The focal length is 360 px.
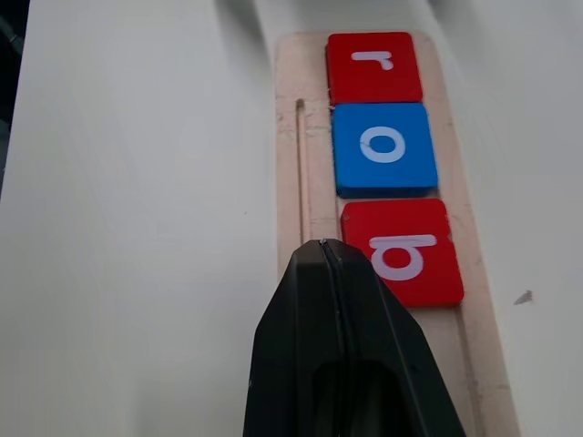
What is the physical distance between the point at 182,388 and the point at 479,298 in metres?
0.086

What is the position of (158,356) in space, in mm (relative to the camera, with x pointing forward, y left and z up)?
(101, 36, -39)

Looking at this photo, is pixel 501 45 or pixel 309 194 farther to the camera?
pixel 501 45

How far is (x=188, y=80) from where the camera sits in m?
0.131

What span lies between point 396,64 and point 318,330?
9.5 centimetres

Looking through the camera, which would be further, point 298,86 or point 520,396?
point 298,86

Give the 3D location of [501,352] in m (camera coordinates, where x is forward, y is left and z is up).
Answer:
(0.095, -0.057, -0.036)

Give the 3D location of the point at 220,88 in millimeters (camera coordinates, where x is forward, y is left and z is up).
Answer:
(129, 24, 47)

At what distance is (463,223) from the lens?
10.5 centimetres

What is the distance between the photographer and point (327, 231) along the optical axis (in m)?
0.104

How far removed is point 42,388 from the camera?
0.322 ft

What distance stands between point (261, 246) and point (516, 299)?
76 millimetres

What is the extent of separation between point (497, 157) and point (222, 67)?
101mm

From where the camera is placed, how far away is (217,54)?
0.134 m

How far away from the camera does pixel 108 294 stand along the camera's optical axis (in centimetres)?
10.6

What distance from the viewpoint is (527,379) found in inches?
3.78

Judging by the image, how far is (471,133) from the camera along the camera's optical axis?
0.397ft

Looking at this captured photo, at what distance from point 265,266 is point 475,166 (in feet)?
0.250

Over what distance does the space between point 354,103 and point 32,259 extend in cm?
11.2

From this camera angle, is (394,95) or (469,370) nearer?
(469,370)

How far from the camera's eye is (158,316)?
104 millimetres
